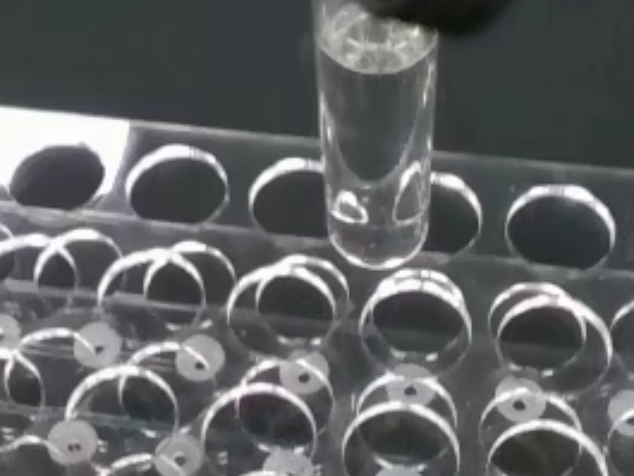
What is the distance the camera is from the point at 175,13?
394 millimetres

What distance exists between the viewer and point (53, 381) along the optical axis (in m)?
0.325

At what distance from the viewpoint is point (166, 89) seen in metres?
0.379

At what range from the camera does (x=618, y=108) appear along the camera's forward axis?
0.376m

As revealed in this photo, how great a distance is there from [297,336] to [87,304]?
4.9cm

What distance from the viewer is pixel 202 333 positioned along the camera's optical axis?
33.2 centimetres

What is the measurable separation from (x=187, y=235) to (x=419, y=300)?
55 mm

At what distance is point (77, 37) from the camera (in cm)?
39.0

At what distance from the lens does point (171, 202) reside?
357 mm

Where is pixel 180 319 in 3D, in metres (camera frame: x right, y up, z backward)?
(-0.031, -0.019, -0.334)

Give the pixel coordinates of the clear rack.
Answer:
[233,419]

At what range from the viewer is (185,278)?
0.339 meters

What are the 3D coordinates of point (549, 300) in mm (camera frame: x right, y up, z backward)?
(51, -14, -328)

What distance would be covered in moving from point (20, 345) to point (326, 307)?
7.0 centimetres

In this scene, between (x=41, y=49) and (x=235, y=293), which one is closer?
(x=235, y=293)

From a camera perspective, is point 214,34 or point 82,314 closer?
point 82,314

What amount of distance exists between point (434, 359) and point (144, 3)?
136mm
